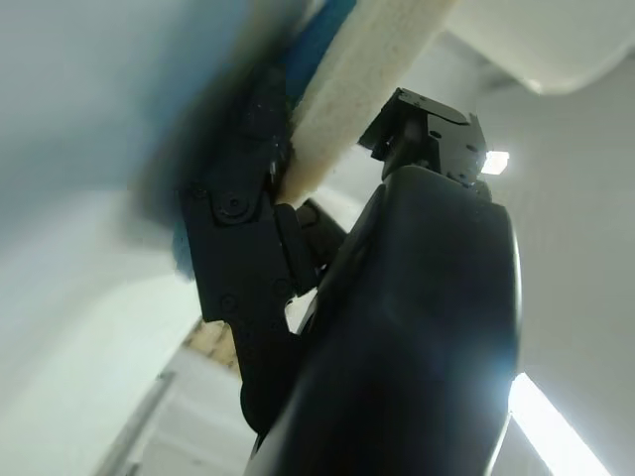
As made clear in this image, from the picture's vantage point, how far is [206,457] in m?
3.29

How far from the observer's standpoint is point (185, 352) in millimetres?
3325

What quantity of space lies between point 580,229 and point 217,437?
159.81 inches

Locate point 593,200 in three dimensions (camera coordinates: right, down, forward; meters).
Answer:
(2.193, -0.245, 2.231)

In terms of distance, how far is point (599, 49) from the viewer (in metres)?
0.17

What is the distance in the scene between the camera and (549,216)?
2.60 meters

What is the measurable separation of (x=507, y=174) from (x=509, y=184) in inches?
6.69

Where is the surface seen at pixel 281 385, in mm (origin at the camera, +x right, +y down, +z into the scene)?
(-6, 35, 68)

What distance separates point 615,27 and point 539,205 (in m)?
3.27

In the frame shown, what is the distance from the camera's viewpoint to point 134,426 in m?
1.22

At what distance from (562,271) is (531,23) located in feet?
9.36

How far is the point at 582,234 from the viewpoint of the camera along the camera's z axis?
2226 mm

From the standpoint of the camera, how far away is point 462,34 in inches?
8.04

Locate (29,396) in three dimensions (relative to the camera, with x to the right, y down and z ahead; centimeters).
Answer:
(-10.3, 6.1, 10.7)

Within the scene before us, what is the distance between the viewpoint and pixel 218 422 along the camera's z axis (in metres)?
3.38

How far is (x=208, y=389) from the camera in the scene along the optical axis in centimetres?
336.5
